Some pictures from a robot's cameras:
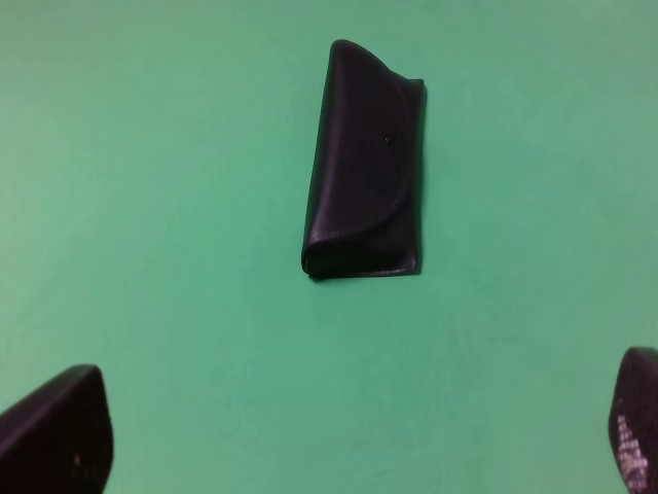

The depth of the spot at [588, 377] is 348 mm.
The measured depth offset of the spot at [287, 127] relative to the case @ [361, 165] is 87 mm.
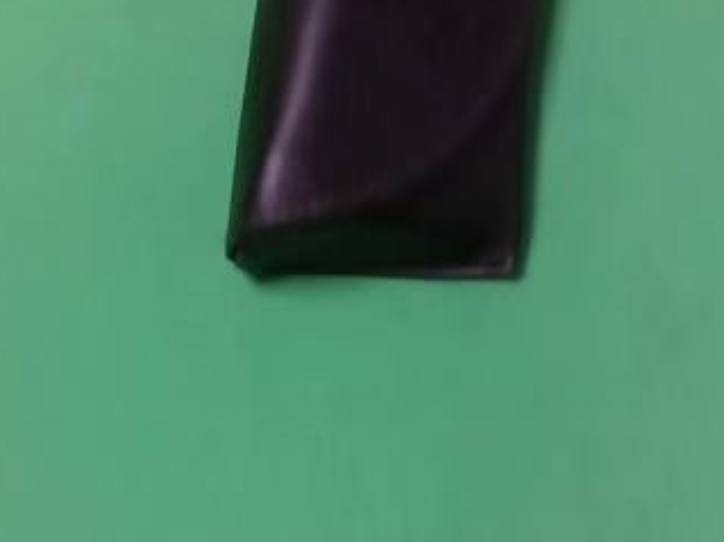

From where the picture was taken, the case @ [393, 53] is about 315 mm away.
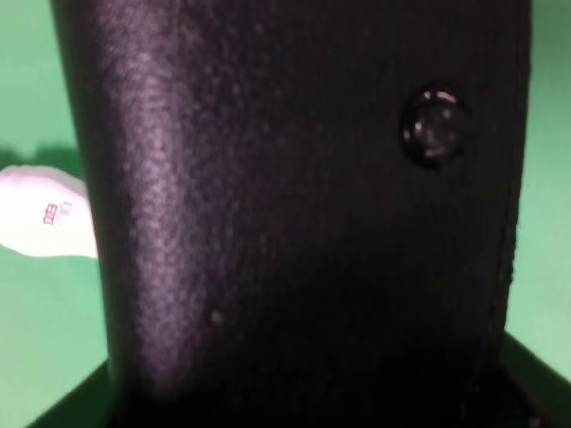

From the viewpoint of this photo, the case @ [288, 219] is 69 mm away.
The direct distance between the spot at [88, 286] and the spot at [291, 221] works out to 281 mm.
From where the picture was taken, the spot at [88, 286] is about 326 mm away.
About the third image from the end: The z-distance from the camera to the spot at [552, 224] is 399 mm.
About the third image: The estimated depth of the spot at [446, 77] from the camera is 69 mm.
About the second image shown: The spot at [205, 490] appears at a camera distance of 335 mm.
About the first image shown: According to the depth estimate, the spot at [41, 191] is 452 mm from the camera.
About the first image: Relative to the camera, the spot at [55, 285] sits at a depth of 411 mm.
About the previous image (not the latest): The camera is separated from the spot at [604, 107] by 354 mm.
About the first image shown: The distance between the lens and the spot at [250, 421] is 352 mm.
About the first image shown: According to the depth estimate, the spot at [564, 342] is 359 mm from the camera.
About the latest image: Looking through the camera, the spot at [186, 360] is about 70 mm away.
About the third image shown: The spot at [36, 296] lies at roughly 329 mm from the camera.
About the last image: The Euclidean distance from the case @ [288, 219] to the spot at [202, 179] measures 11 mm.
